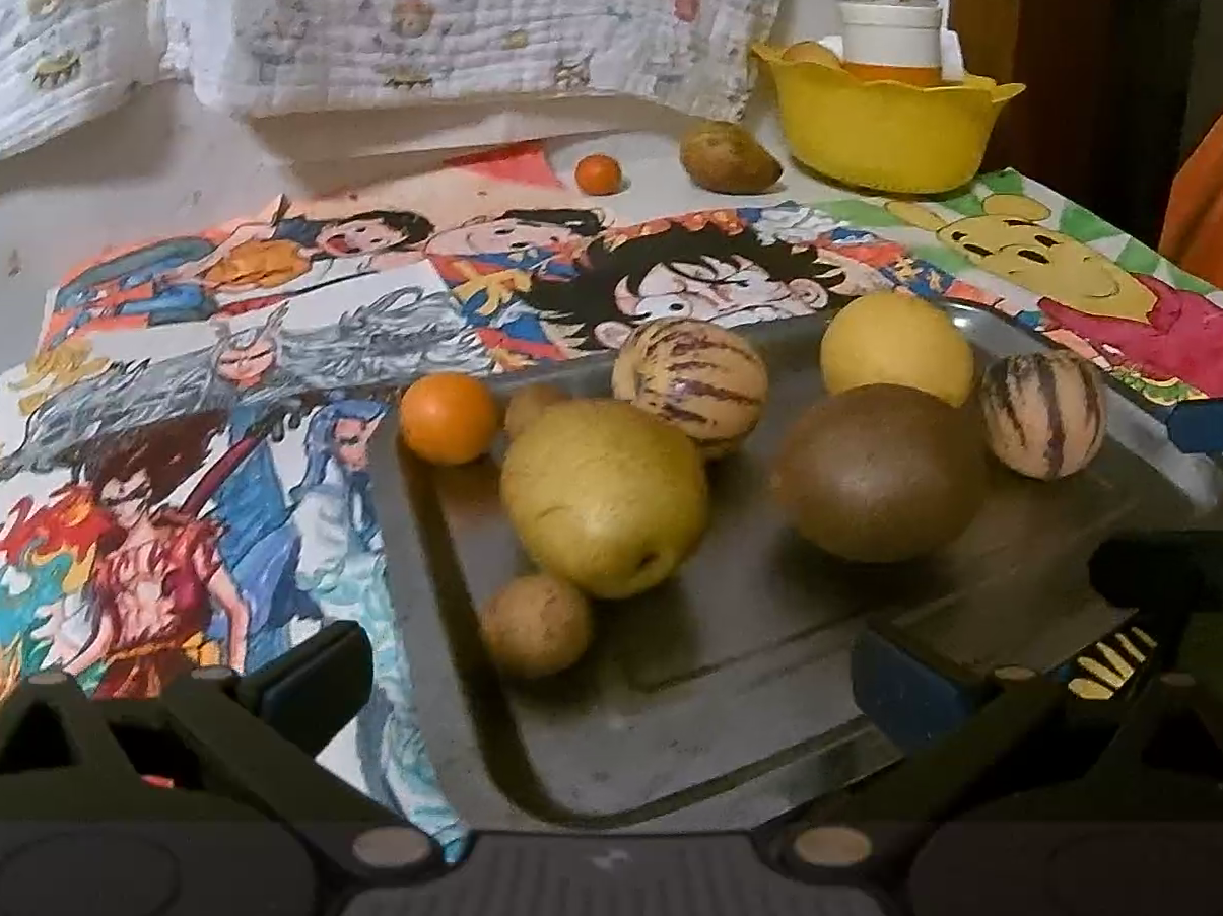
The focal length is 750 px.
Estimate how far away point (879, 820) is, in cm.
6.2
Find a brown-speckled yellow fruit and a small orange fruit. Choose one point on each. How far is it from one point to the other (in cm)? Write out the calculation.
Brown-speckled yellow fruit: pixel (697, 376), depth ≈ 24.3 cm
Small orange fruit: pixel (450, 413), depth ≈ 25.6 cm
Difference across the image ≈ 8.4 cm
Depth difference = 25.6 − 24.3 = 1.3 cm
Straight-line distance = √(difference across the image² + depth difference²) = √(8.4² + 1.3²) = 8.5 cm
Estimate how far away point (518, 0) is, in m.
0.46
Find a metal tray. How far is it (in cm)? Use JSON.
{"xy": [708, 706], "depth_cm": 18.6}
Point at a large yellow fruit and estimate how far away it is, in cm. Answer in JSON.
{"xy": [900, 340], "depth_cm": 25.3}
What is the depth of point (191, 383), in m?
0.31
